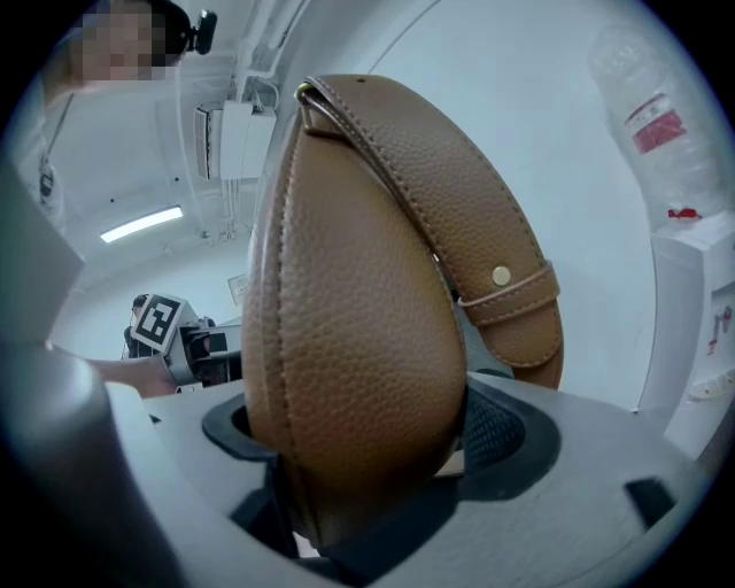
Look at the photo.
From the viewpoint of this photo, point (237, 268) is 302 centimetres away.
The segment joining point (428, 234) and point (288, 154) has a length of 7 centimetres.
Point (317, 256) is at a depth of 6 centimetres.
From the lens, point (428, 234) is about 8 centimetres away.
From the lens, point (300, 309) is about 5 centimetres away.
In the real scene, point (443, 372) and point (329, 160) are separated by 11 centimetres, point to point.
